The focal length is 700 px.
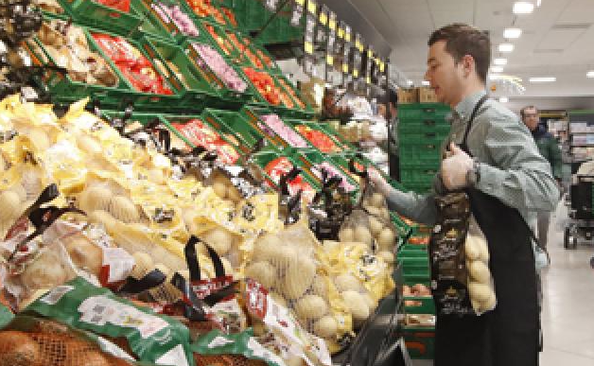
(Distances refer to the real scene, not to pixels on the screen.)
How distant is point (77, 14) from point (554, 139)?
23.5 feet

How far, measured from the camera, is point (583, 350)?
16.3 ft

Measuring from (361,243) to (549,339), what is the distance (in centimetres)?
348

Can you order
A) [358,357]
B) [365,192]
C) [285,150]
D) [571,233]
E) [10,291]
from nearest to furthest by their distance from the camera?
[10,291] → [358,357] → [365,192] → [285,150] → [571,233]

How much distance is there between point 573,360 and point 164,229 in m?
3.87

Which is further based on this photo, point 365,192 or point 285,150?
point 285,150

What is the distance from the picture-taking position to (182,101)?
359 centimetres

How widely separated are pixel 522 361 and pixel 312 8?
11.8 feet

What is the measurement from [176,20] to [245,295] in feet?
9.35

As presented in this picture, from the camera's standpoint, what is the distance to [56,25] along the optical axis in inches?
112

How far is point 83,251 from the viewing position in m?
1.36

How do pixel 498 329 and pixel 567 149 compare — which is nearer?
pixel 498 329

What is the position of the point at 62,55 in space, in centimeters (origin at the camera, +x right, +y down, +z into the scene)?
(-86, -48, 275)

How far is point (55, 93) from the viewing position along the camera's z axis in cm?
267

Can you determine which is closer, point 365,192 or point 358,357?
point 358,357

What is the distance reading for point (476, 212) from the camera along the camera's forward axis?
2334 mm

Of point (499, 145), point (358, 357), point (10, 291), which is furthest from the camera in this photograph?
point (499, 145)

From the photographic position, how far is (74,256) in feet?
4.45

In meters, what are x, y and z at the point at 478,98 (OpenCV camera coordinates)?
(0.66, -0.31, 2.48)

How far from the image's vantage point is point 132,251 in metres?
1.63

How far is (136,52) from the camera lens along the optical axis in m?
3.38

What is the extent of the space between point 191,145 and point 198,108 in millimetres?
741

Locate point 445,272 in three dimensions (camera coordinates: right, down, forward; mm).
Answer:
(484, 294, 2228)
